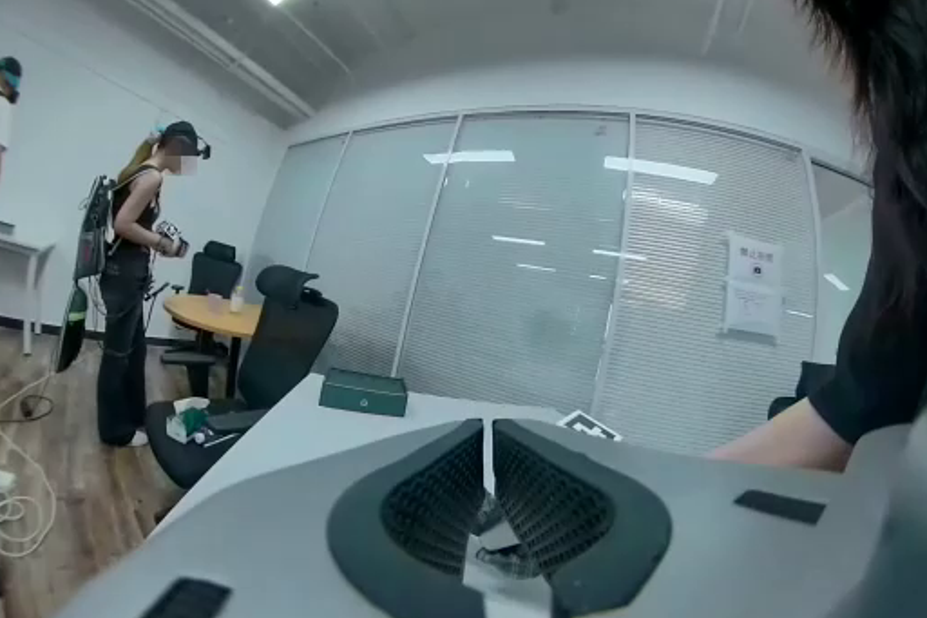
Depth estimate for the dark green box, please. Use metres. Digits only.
0.660
